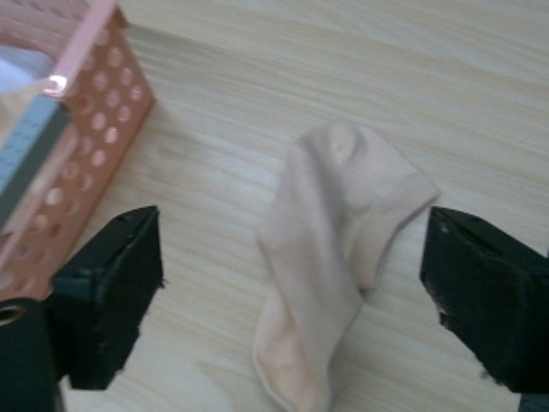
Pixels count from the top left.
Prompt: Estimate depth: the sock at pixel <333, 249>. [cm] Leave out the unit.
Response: 20.1

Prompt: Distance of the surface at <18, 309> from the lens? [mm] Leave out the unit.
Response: 62

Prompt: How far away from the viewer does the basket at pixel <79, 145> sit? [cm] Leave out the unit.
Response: 18.4

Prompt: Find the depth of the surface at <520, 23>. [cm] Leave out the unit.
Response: 24.3

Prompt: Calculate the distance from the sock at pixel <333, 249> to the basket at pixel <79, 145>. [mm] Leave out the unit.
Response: 142

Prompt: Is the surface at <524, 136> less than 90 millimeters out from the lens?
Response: no

